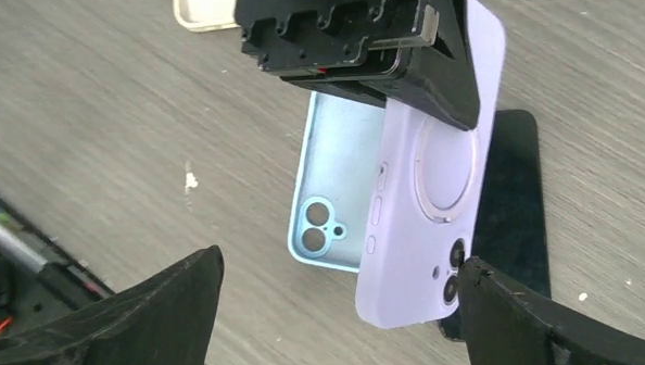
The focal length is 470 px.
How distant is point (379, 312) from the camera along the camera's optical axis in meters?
0.191

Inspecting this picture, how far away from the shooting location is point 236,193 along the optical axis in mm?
338

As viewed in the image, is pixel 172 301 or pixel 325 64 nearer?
pixel 172 301

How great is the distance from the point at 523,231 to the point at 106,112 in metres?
0.311

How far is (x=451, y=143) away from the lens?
8.27 inches

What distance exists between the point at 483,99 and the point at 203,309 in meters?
0.164

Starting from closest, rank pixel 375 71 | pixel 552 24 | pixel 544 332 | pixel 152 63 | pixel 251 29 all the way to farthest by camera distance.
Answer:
pixel 544 332
pixel 375 71
pixel 251 29
pixel 552 24
pixel 152 63

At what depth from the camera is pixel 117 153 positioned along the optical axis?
360 mm

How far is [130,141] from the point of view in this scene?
0.359 metres

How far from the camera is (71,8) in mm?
380

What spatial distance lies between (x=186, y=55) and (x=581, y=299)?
32.1 cm

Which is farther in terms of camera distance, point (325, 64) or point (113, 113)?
point (113, 113)

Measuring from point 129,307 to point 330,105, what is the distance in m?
0.248

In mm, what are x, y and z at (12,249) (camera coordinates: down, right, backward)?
(51, -234, -362)

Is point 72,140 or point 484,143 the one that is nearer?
point 484,143

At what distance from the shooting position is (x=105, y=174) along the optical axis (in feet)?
1.182

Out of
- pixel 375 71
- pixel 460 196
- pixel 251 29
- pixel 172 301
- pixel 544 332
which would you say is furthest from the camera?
pixel 460 196

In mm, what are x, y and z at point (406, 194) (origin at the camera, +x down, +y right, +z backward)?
(5, 34, -191)

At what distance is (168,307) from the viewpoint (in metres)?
0.107

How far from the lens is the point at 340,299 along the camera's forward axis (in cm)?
31.6

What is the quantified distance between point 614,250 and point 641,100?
97 millimetres

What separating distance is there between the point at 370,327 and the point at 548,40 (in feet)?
0.732

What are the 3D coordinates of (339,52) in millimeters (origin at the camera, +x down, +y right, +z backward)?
(-40, 5, -147)
